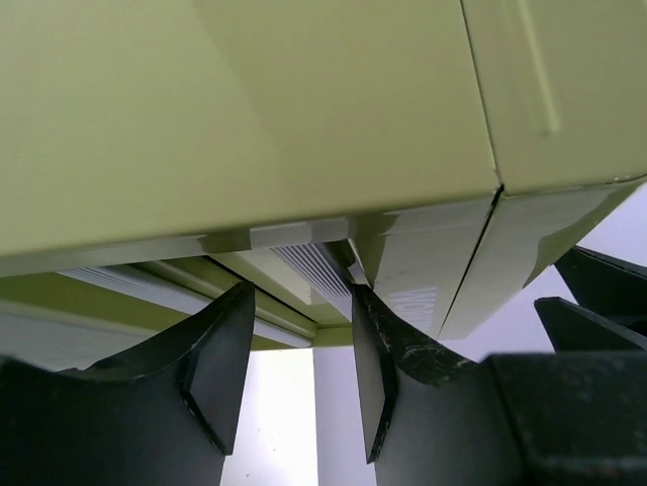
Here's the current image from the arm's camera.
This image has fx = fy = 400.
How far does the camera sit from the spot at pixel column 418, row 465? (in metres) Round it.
0.07 metres.

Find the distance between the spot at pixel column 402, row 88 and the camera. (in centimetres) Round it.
8 centimetres.

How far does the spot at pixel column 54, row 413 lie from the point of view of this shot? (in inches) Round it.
2 inches.

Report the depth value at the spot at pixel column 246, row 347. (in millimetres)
140 millimetres.

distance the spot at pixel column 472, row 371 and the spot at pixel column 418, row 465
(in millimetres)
36 millimetres.

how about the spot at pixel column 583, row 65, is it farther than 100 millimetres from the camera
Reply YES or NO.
NO.

